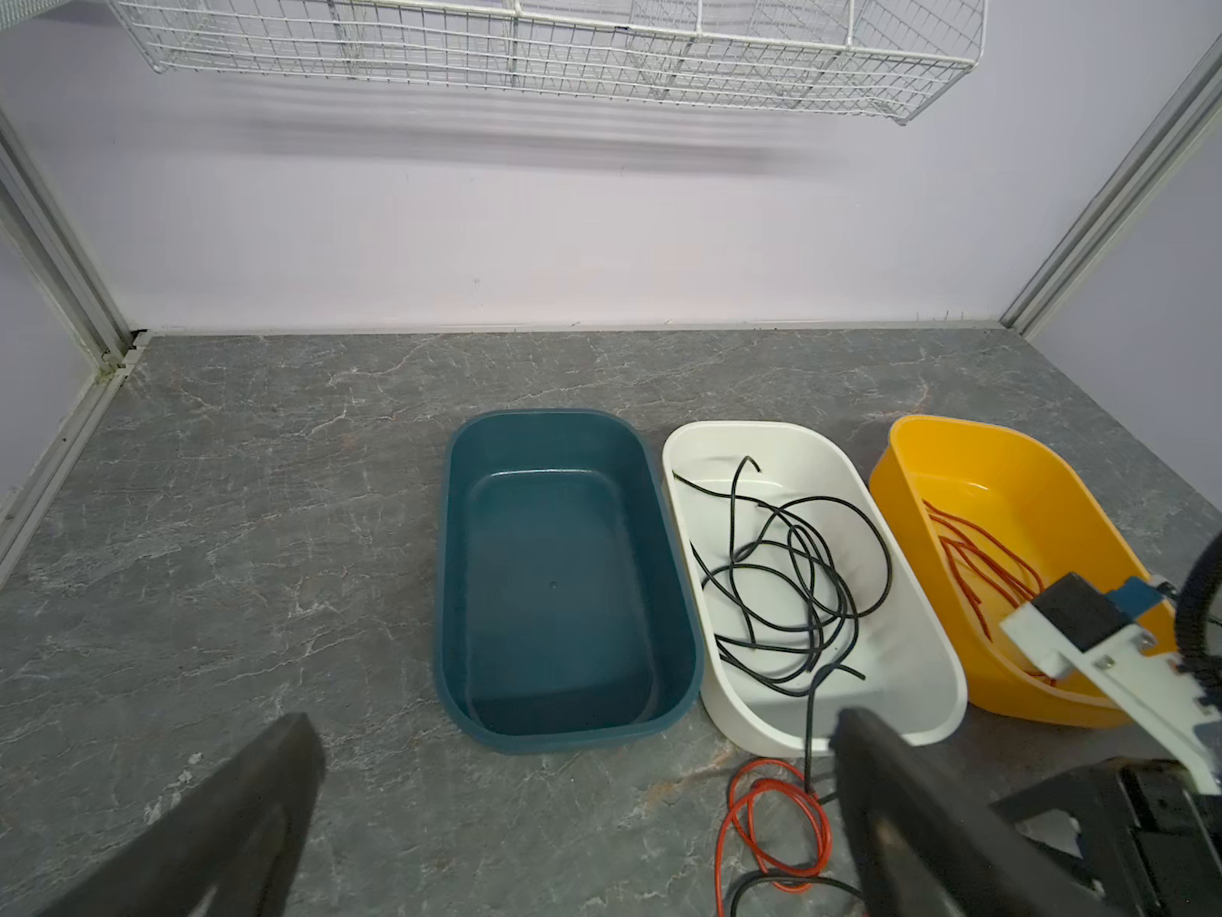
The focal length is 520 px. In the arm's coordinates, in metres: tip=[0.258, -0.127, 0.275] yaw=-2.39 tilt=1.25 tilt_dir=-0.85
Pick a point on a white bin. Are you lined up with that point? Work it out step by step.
White bin: pixel (934, 699)
Going straight down, the gripper lands at: (509, 915)
Offset right in the picture ≈ 0.261 m
Offset up in the picture ≈ 0.094 m
Picture right, in the arm's axes = (cos(yaw), sin(yaw)) = (cos(-2.39), sin(-2.39)) = (-0.731, -0.683)
Picture up, in the arm's axes = (-sin(yaw), cos(yaw)) = (0.683, -0.731)
Move = offset right × picture right + offset up × picture up = 0.261 × (-0.731, -0.683) + 0.094 × (0.683, -0.731) = (-0.127, -0.247) m
Goal = tip + move = (0.258, -0.127) + (-0.127, -0.247) = (0.131, -0.374) m
Distance to move = √((-0.127)² + (-0.247)²) = 0.278 m
Lined up (within 0.02 m)? 0.278 ≥ 0.02, so no
